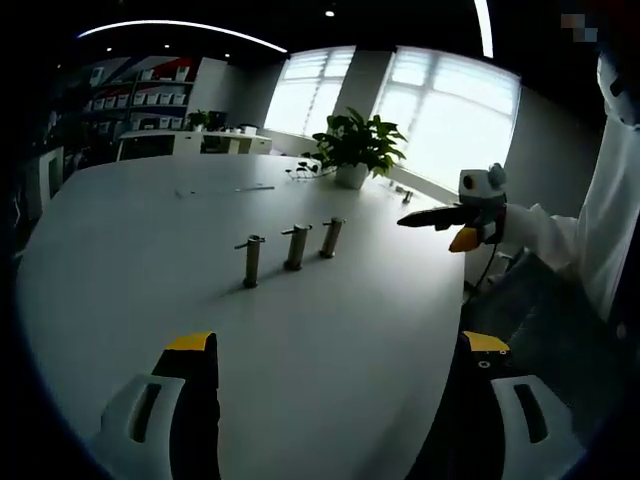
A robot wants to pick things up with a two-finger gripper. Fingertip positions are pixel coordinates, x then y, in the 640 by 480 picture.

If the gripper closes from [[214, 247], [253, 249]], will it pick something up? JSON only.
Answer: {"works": false, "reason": "misses"}

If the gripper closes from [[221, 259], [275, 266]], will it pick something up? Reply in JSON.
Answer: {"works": true}

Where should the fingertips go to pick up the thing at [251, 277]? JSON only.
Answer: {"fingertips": [[239, 270], [263, 254]]}

